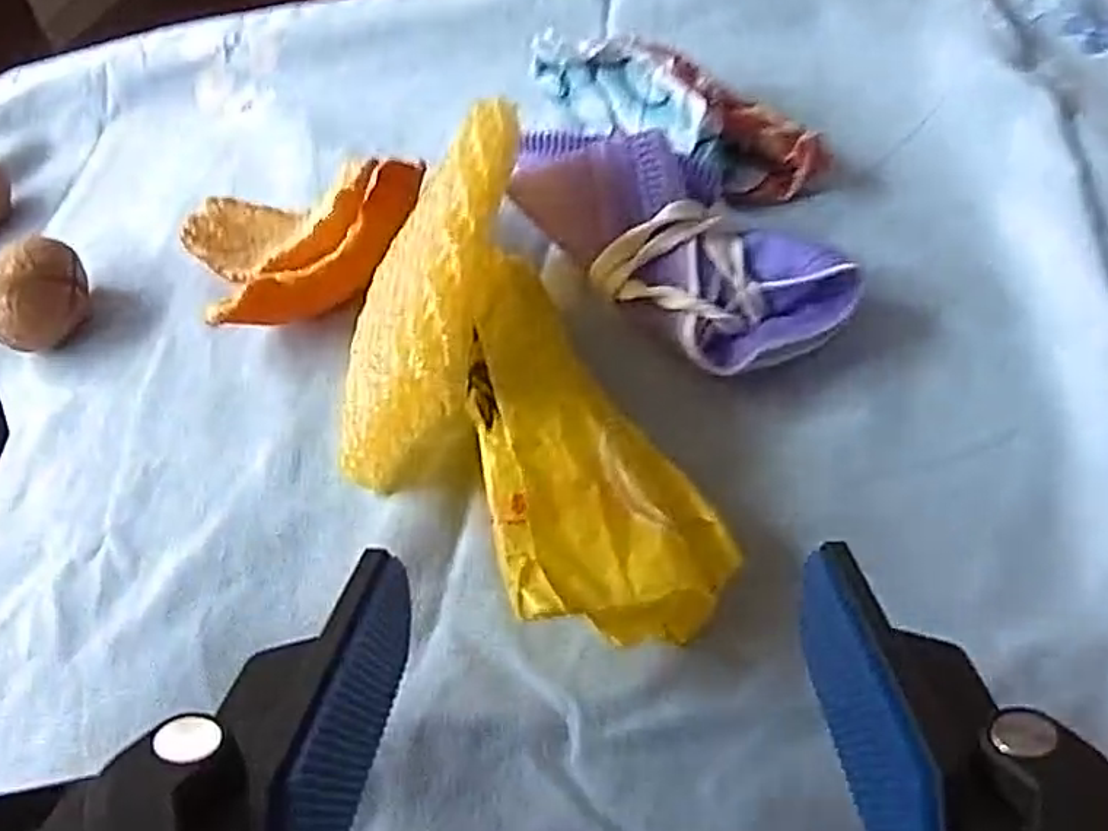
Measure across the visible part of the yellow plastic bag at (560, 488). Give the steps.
Real size ≈ 6.4 cm
Edges: (471, 369), (675, 642)
Size in pixels = sqrt((675 - 471)^2 + (642 - 369)^2) = 341 px
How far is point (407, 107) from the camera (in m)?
0.29
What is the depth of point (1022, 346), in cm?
18.8
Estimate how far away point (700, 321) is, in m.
0.19
